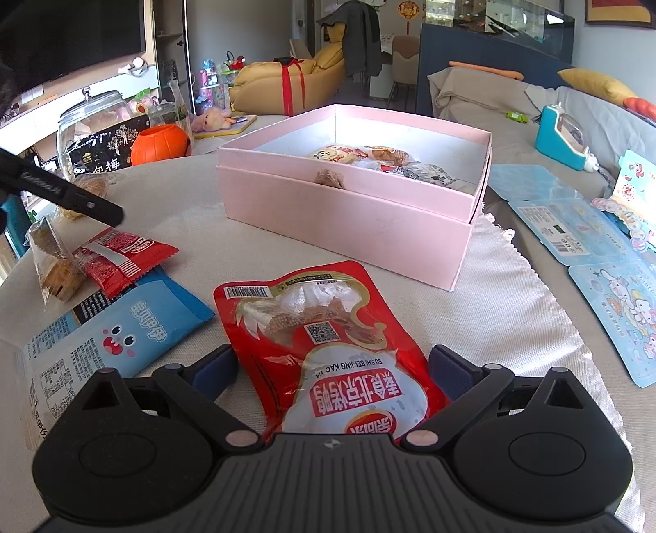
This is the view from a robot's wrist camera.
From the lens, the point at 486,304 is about 17.9 cm away.
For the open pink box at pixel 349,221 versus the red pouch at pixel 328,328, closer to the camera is the red pouch.
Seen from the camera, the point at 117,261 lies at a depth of 18.9 cm.
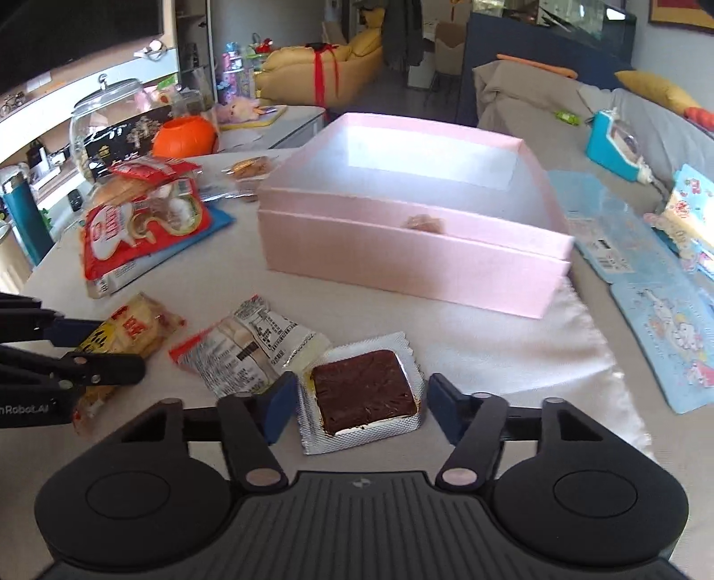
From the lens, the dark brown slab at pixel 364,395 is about 15.3 cm away.
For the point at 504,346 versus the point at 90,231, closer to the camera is the point at 504,346.
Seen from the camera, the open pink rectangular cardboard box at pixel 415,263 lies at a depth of 20.2 cm.
